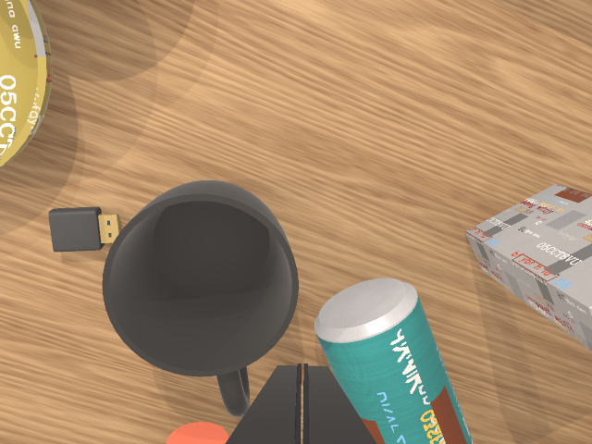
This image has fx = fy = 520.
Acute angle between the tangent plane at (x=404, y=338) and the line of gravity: 67 degrees
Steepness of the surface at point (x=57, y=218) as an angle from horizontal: 3 degrees
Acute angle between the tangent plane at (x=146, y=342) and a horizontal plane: 90 degrees
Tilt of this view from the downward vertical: 15 degrees
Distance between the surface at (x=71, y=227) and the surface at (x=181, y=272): 57 millimeters
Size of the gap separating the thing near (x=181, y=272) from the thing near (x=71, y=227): 12 millimeters
